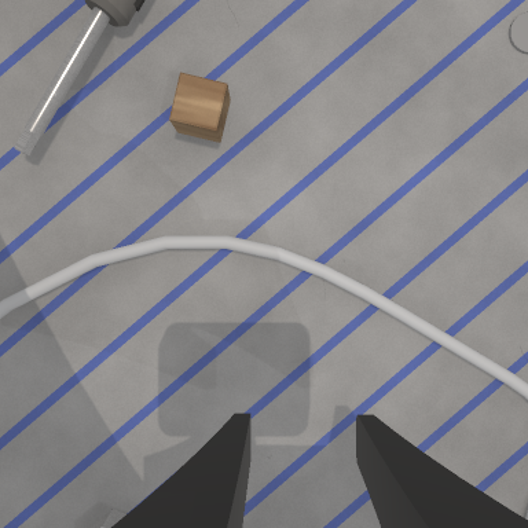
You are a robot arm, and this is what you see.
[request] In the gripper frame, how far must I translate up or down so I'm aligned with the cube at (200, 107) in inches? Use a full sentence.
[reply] The vertical component of the cube at (200, 107)'s offset from the gripper axis, in the wrist image, is 5.1 in up.
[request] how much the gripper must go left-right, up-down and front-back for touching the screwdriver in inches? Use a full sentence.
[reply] Expressed in the hand's own frame, the displacement to the screwdriver is 3.8 in left, 5.9 in up and 1.0 in forward.
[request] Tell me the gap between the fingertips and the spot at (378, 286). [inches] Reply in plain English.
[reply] Straight-line range from the fingertips to the spot at (378, 286): 3.1 in.
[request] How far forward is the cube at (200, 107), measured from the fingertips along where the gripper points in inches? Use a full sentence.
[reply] Ignoring sideways offset, the cube at (200, 107) is ahead of the fingertips along the tool axis by 0.8 in.
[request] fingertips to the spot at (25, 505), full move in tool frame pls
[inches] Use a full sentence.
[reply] The gripper-frame move from the fingertips to the spot at (25, 505) is 5.0 in left, 1.9 in down and 1.5 in forward.
